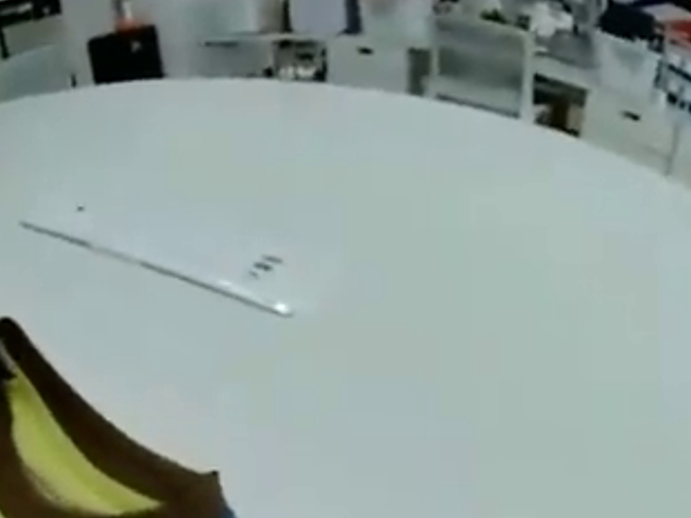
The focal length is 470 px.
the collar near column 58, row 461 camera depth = 14.6 centimetres.
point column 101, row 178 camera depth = 42.6 centimetres.
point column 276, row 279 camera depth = 27.1 centimetres.
